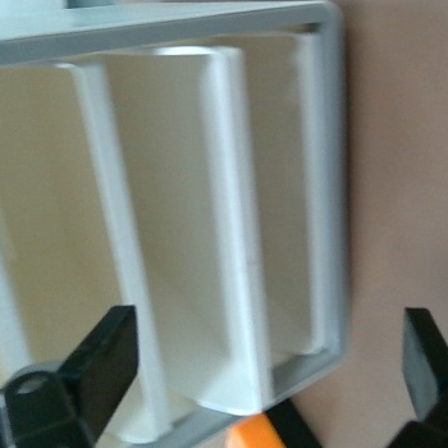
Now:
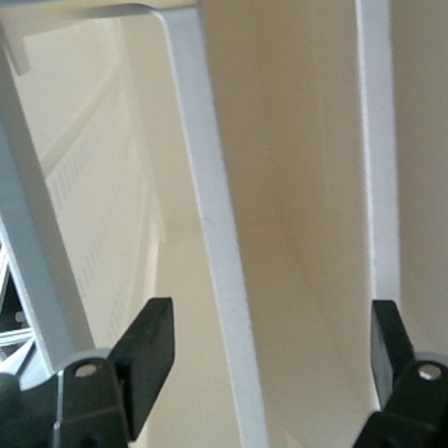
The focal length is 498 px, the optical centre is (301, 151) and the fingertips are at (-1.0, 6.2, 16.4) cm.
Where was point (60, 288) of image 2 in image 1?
out of view
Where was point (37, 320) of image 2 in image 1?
out of view
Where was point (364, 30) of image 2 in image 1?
[89, 95]
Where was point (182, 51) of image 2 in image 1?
out of view
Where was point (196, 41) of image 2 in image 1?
out of view
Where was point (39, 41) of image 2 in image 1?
out of view
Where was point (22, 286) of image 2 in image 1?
out of view
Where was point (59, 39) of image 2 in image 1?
out of view
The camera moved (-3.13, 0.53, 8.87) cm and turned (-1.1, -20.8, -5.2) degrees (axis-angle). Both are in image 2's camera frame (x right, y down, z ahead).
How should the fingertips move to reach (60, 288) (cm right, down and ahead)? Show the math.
Same point in image 1: out of view, so can't triangulate
Depth by eye ~ 17.5 cm
Right of the camera = (x - centre x) * depth / focal length = (60 - 301) * 17.5 / 498 = -8.5 cm
Down from the camera = (y - centre y) * depth / focal length = (288 - 151) * 17.5 / 498 = 4.8 cm
From the fingertips = (right, down, depth) - fingertips = (-8.5, 4.8, 17.5) - (-1.0, 6.2, 16.4) = (-7.5, -1.4, 1.1) cm
Between the fingers? no
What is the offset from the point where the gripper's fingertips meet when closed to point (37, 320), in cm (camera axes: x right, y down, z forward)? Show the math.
Same point in image 1: out of view, so can't triangulate
Depth by eye ~ 17.1 cm
Right of the camera = (x - centre x) * depth / focal length = (37 - 301) * 17.1 / 498 = -9.1 cm
Down from the camera = (y - centre y) * depth / focal length = (320 - 151) * 17.1 / 498 = 5.8 cm
From the fingertips = (right, down, depth) - fingertips = (-9.1, 5.8, 17.1) - (-1.0, 6.2, 16.4) = (-8.1, -0.4, 0.7) cm
Between the fingers? no
